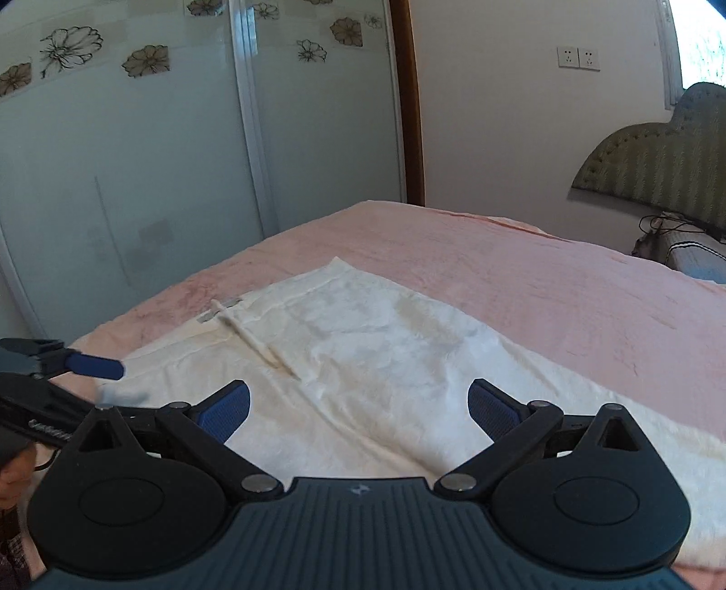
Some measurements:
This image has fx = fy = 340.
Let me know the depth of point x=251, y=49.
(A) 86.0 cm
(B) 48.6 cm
(A)
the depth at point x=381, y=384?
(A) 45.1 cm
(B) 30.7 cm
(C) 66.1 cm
(B)
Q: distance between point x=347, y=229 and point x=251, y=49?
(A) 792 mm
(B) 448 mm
(A)
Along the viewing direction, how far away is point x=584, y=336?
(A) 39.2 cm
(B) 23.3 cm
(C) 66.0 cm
(A)
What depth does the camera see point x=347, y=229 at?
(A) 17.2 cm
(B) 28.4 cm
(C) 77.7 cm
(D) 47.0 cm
(C)
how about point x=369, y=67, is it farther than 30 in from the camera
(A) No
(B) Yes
(B)
